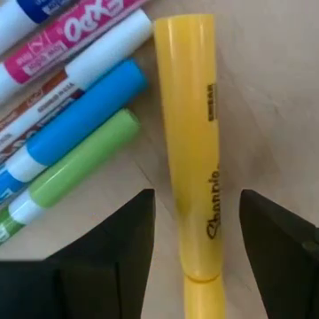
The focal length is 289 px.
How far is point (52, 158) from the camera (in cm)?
11.1
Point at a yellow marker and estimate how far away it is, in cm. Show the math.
Location: (192, 151)
Endpoints: (169, 168), (219, 165)
Span in pixels = √((219 − 169)² + (168 − 165)²) = 50 px
Real span ≈ 1.7 cm
Distance = focal length × real span / span in pixels = 289 × 1.7 / 50 = 9.8 cm
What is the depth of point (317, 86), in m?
0.116
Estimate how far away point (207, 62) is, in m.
0.089
